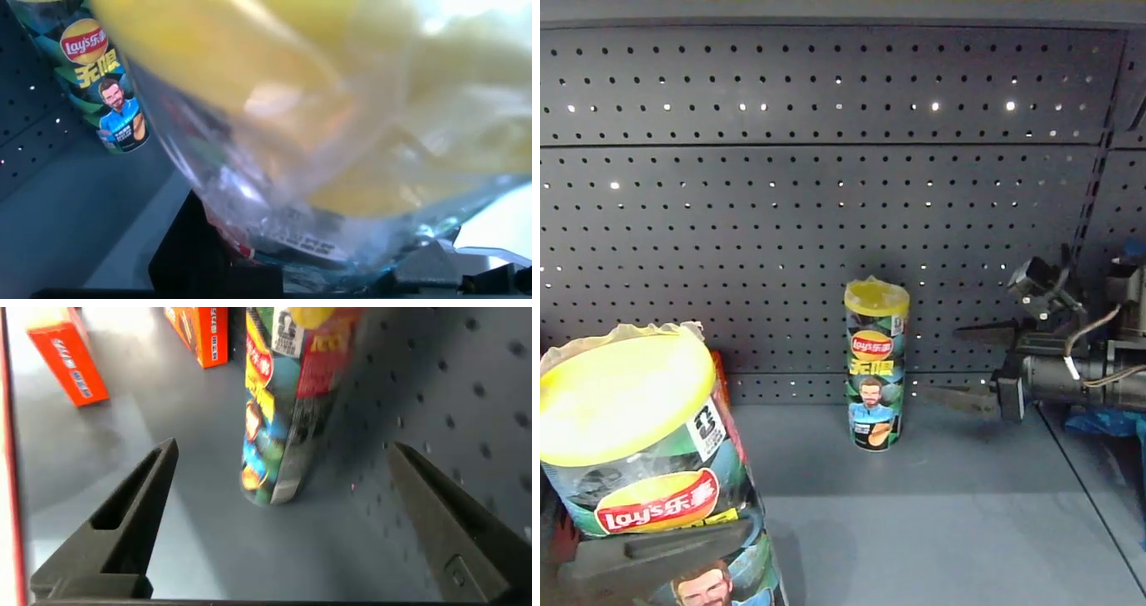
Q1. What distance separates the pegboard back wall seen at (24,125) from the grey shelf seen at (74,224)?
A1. Just about 13.3 centimetres.

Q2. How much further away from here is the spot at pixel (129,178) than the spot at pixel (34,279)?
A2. by 7.8 centimetres

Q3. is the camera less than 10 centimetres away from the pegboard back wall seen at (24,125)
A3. no

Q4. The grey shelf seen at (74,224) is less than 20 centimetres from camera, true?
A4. no

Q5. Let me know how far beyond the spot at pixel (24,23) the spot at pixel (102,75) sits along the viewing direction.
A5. Looks like 5.7 centimetres.

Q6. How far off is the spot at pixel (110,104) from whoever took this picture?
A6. 31.1 centimetres.

